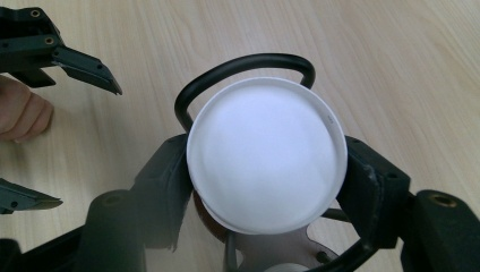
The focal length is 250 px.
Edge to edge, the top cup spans 2 inches.
